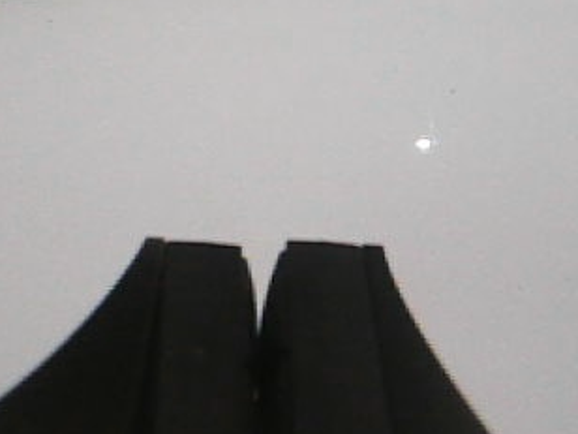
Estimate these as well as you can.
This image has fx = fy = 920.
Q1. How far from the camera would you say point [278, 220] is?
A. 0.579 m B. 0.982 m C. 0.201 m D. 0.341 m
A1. A

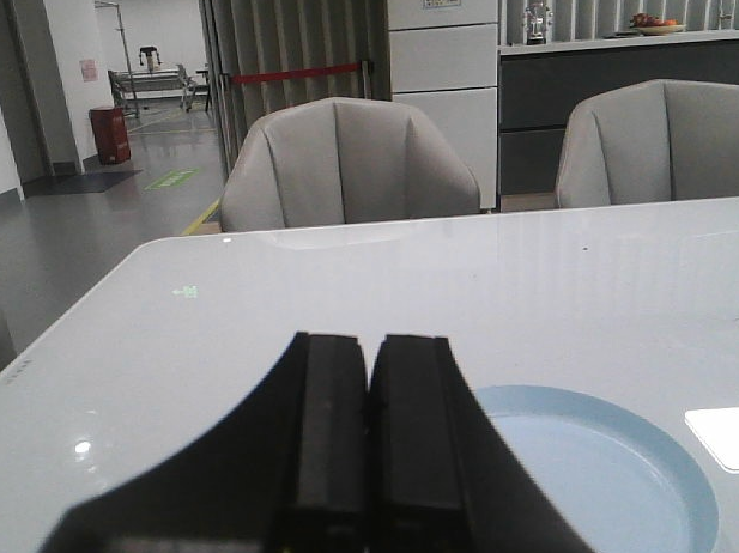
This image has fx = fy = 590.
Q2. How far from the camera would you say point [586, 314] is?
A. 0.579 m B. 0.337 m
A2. A

